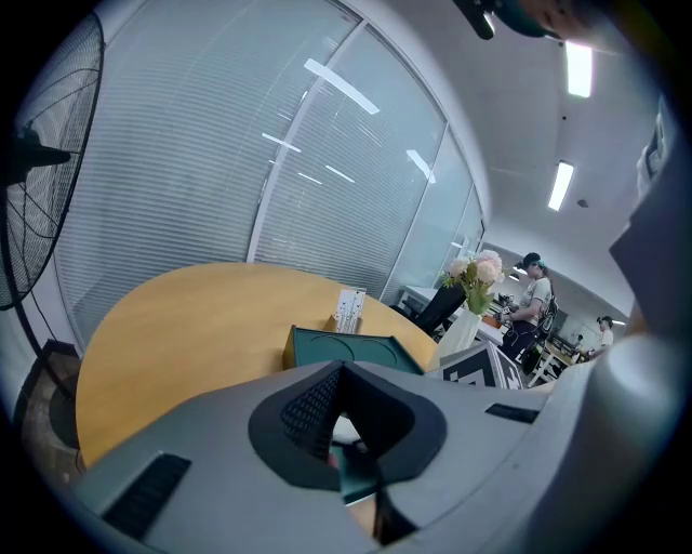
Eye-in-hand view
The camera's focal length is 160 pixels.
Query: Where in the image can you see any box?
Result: (x=357, y=348)
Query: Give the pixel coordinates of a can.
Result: I don't see a can.
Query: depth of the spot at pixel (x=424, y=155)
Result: Around 1100 mm.
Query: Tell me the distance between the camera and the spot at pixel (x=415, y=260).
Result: It's roughly 1648 mm from the lens.
